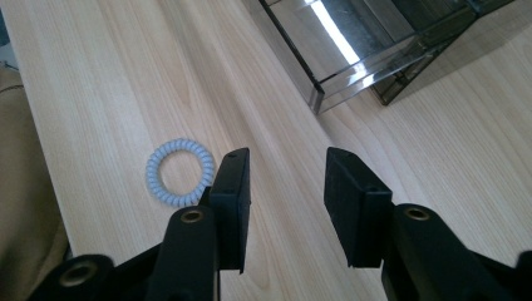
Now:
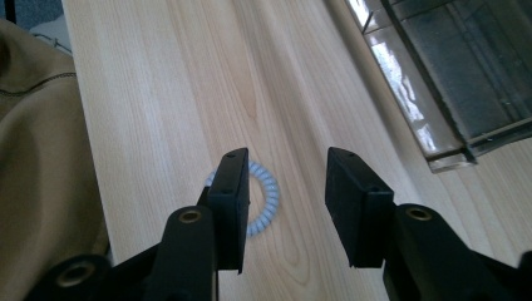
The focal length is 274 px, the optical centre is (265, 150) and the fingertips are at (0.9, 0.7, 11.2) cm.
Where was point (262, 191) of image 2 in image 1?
[200, 165]
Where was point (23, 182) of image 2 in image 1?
out of view
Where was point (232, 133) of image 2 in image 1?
[169, 118]
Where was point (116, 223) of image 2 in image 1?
[70, 211]
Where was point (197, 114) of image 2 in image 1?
[137, 106]
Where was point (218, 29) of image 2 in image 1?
[151, 32]
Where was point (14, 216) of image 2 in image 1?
out of view
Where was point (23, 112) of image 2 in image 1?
out of view
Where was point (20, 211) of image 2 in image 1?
out of view
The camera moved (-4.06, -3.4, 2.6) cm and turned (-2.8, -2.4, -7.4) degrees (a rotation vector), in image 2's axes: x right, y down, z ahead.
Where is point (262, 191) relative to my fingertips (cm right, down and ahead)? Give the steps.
Match in image 1: (200, 165)
Lens distortion: small
Without the rotation = (200, 165) rotated by (2.8, 2.4, 7.4) degrees = (212, 144)
Parallax in x = 212 - 262 = -50 px
Pixels from centre = 212 - 265 = -53 px
Depth = (focal length * move right - pixels from centre * move ahead) / parallax = (274 * (-4.06) - (-53) * 2.6) / (-50) = (-1112.44 - (-137.8)) / (-50) = -974.64 / (-50) = 19.5 cm
Right of the camera = (x - centre x) * depth / focal length = (262 - 265) * 19.5 / 274 = -0.2 cm
Down from the camera = (y - centre y) * depth / focal length = (191 - 150) * 19.5 / 274 = 2.9 cm
Offset = (right, down, depth) - fingertips = (-0.2, 2.9, 19.5) - (0.9, 0.7, 11.2) = (-1.1, 2.2, 8.3) cm
Between the fingers? no
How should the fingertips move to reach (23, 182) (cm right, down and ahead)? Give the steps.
Match in image 1: out of view, so can't triangulate
Depth: about 18.5 cm
Right of the camera: about -16.6 cm
Down from the camera: about 2.2 cm
Offset = (right, down, depth) - fingertips = (-16.6, 2.2, 18.5) - (0.9, 0.7, 11.2) = (-17.5, 1.5, 7.3) cm
Between the fingers? no
